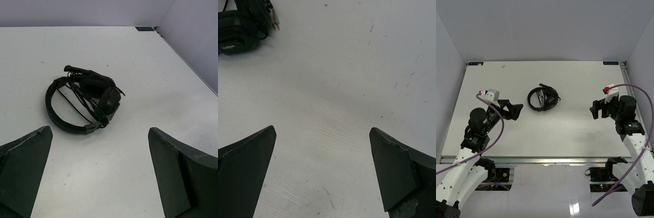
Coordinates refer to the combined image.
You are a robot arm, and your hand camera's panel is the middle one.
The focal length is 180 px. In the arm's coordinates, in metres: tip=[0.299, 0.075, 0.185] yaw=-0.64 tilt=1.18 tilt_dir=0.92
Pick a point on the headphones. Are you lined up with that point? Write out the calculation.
Headphones: at (230, 27)
Where the gripper would land if lowered straight down: (323, 149)
Offset right in the picture ≈ -0.156 m
Offset up in the picture ≈ 0.191 m
Picture right, in the arm's axes = (cos(yaw), sin(yaw)) = (cos(-0.64), sin(-0.64)) = (0.802, -0.597)
Picture up, in the arm's axes = (-sin(yaw), cos(yaw)) = (0.597, 0.802)
Move = offset right × picture right + offset up × picture up = -0.156 × (0.802, -0.597) + 0.191 × (0.597, 0.802) = (-0.011, 0.246) m
New position = tip + move = (0.299, 0.075) + (-0.011, 0.246) = (0.288, 0.321) m
Distance to move = √((-0.011)² + 0.246²) = 0.246 m
Lined up (within 0.02 m)? 0.246 ≥ 0.02, so no
